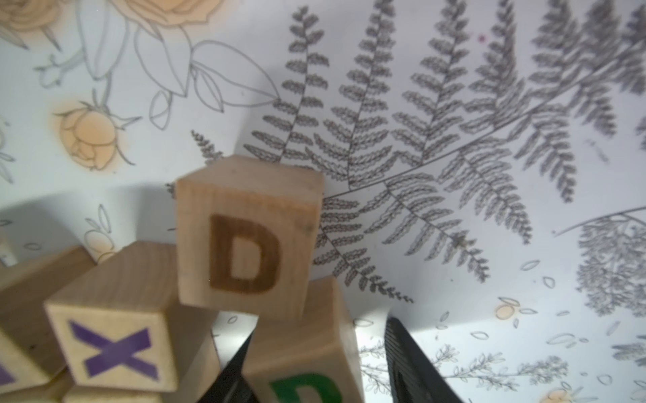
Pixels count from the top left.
Prompt: How far is the pale block at x=250, y=203 from my fingertips?
Response: Estimated at 0.072 metres.

Prompt: Which way should you move, and how far in each direction, so you point directly at the white flower-print table cover at x=463, y=112?
Response: Jog 0.040 metres right and 0.080 metres up.

Prompt: Along the gripper's pointing direction, would the white flower-print table cover at x=463, y=112 lie beyond a 0.02 metres advance?
Response: no

Prompt: how far is the hand from the green letter at x=283, y=387 at the finger tips
Response: Close to 0.035 metres.

